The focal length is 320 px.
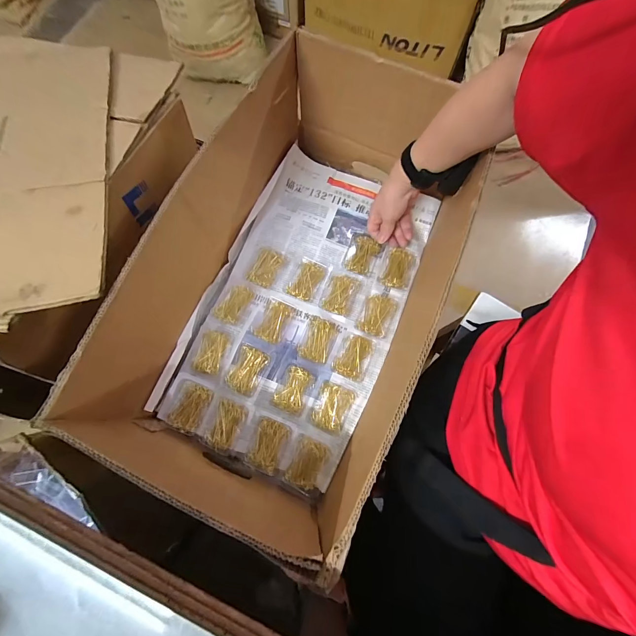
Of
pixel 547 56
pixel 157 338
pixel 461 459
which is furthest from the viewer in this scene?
pixel 157 338

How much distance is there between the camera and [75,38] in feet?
4.443

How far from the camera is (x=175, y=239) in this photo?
1.335ft

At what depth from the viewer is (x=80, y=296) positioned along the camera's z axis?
1.067 feet

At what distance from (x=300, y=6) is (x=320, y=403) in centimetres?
168.5

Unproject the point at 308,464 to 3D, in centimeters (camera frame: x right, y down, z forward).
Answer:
(-1.4, 22.7, 49.1)

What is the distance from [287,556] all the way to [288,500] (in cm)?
18.5

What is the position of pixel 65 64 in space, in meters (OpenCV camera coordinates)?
(-0.402, -0.403, 0.505)

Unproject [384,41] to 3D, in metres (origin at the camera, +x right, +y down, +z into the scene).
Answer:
(0.259, -1.075, 1.230)

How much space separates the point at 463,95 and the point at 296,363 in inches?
16.48

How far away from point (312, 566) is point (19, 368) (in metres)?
0.395

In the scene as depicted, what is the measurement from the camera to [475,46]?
1.045 m

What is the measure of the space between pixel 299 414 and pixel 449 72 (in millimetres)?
1411

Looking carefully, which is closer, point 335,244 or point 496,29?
point 335,244

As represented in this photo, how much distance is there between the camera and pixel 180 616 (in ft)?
0.718

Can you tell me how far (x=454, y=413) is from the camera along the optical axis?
1.222 feet

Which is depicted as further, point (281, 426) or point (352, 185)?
point (352, 185)

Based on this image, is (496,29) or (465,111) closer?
(465,111)

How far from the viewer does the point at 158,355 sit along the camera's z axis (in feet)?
1.516

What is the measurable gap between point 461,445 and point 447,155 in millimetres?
348

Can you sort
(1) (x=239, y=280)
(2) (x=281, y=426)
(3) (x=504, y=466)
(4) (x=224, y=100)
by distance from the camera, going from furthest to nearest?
1. (4) (x=224, y=100)
2. (1) (x=239, y=280)
3. (2) (x=281, y=426)
4. (3) (x=504, y=466)

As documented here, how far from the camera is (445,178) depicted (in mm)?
466

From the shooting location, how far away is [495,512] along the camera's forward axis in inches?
12.55
